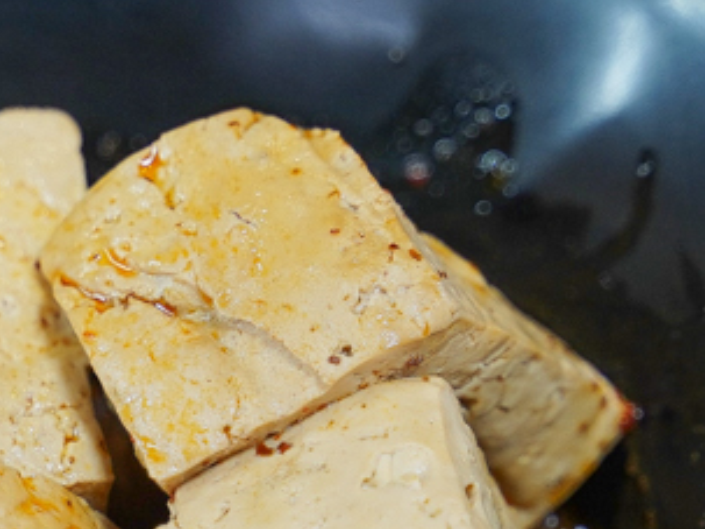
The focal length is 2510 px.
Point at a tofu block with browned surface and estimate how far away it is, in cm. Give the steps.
Location: (294, 306)
Edges: (61, 227), (601, 408)
Size in the image = √((601 - 61)² + (408 - 227)²) = 570 px
Actual size ≈ 4.6 cm
Distance = focal length · actual size / size in the image = 2510 · 4.6 / 570 = 20.3 cm
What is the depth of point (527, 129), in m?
0.23
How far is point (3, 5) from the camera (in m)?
0.24
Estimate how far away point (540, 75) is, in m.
0.23
